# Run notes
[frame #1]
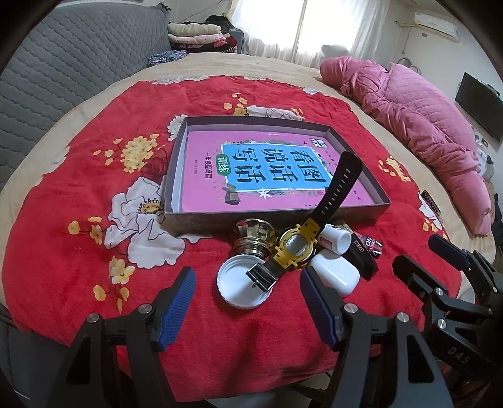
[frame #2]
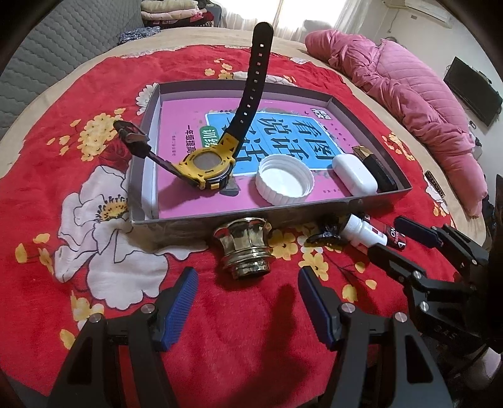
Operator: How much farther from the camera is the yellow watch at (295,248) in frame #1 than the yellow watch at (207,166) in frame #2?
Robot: 51 millimeters.
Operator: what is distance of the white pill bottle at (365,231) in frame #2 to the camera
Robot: 154 millimeters.
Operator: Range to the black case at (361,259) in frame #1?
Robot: 199 millimeters.
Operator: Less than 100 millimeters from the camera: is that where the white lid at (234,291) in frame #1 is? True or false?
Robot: False.
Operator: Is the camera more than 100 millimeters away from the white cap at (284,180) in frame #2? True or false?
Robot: True.
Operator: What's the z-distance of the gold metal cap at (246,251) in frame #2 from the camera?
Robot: 118 millimeters.
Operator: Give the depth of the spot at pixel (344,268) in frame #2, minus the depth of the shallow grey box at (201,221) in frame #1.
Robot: -36 millimeters.
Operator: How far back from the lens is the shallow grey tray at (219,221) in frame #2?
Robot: 119 millimeters.
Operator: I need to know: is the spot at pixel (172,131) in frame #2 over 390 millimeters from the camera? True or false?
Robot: False.
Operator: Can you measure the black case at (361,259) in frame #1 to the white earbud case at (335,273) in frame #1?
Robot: 48 millimeters.
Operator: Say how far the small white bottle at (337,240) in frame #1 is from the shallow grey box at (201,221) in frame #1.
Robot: 141 millimeters.
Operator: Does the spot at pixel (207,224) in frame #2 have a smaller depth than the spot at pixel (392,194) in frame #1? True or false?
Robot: True.
